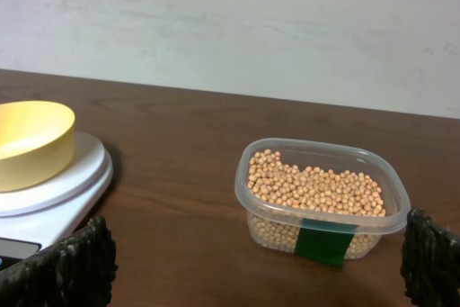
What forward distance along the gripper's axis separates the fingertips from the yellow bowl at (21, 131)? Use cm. 23.7 cm
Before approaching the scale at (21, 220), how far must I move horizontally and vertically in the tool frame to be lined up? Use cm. left by 21.6 cm / down by 10.4 cm
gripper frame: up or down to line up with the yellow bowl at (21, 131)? down
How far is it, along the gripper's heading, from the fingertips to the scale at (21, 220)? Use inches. 5.5 in
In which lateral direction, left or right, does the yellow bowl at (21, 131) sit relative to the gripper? left
